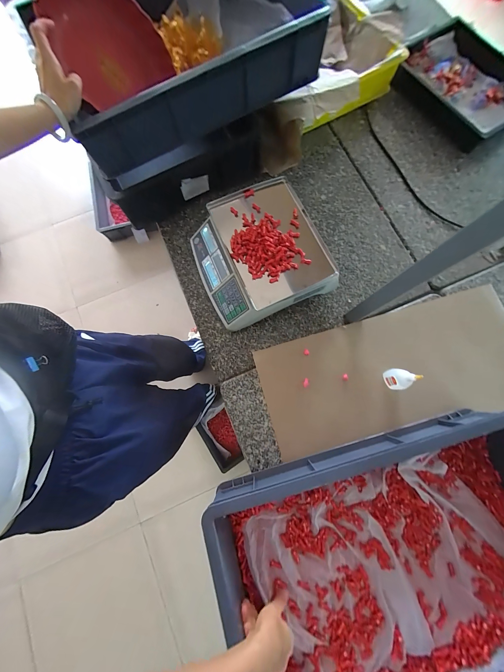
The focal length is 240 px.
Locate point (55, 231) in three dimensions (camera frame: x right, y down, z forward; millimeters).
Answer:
(-1366, -728, 1651)

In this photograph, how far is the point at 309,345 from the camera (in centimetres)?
57.1

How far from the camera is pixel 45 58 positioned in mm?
434

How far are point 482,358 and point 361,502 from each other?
44.4 cm

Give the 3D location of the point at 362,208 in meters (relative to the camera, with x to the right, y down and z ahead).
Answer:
(0.321, -0.371, 0.689)

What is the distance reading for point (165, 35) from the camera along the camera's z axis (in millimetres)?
633

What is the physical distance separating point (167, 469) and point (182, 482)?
10.5 cm

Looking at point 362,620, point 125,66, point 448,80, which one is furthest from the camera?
point 448,80

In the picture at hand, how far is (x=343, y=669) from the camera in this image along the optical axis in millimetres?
419

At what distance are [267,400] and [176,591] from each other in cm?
128.4

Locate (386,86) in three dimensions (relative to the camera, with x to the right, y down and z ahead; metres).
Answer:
(0.427, -0.793, 0.753)

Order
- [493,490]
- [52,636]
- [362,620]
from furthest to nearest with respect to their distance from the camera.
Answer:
[52,636], [493,490], [362,620]

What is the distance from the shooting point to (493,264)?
638 millimetres

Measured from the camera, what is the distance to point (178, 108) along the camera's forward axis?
0.53 m

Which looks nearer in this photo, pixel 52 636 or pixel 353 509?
pixel 353 509

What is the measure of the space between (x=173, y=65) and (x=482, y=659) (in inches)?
55.98

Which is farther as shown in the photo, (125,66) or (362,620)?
(125,66)

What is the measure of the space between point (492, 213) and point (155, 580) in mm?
1814

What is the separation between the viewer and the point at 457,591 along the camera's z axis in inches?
17.78

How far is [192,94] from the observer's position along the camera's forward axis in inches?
20.43

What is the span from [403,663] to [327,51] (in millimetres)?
1609

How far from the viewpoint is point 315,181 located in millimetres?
723

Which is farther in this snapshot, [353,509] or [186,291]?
[186,291]
